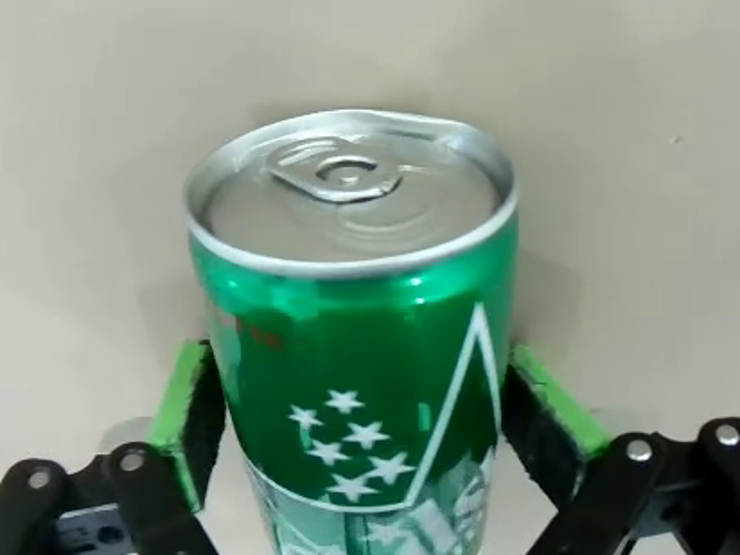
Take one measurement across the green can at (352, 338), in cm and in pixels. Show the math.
Actual size ≈ 4.9 cm
Edges: (211, 338), (507, 338)
Apparent size = 507 − 211 = 296 px
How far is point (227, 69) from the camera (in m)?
0.121
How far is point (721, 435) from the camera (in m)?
0.094
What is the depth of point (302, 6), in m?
0.113
